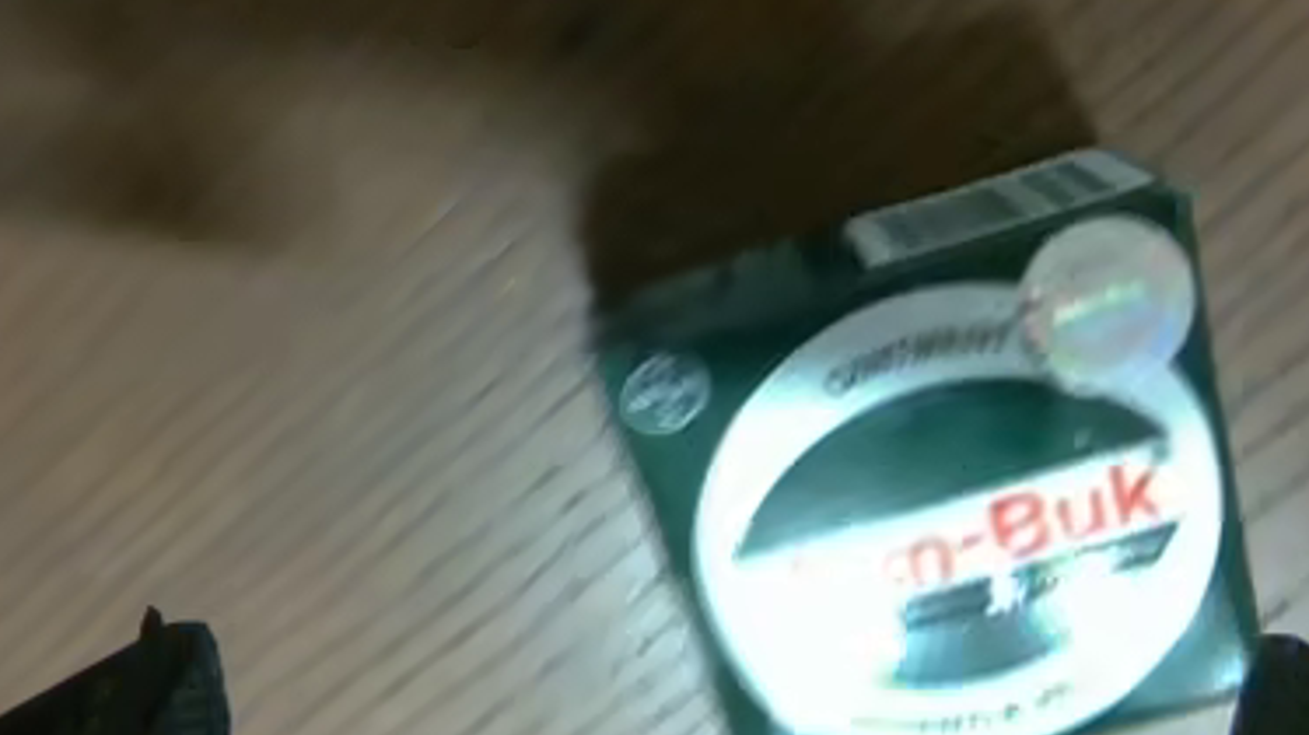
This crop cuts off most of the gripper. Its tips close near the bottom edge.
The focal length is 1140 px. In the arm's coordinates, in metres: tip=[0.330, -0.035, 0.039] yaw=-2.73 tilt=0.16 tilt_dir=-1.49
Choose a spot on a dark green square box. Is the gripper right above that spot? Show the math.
Dark green square box: at (932, 495)
Where the gripper would land: (715, 578)
Offset right in the image ≈ 0.022 m
Offset up in the image ≈ 0.010 m
Image right, in the arm's axes = (cos(yaw), sin(yaw)) = (cos(-2.73), sin(-2.73)) = (-0.916, -0.400)
Image up, in the arm's axes = (-sin(yaw), cos(yaw)) = (0.400, -0.916)
Move = offset right · image right + offset up · image up = 0.022 · (-0.916, -0.400) + 0.010 · (0.400, -0.916) = (-0.016, -0.018) m
Goal = tip + move = (0.330, -0.035) + (-0.016, -0.018) = (0.314, -0.053) m
Distance to move = √((-0.016)² + (-0.018)²) = 0.024 m
Lined up (within 0.02 m)? 0.024 ≥ 0.02, so no
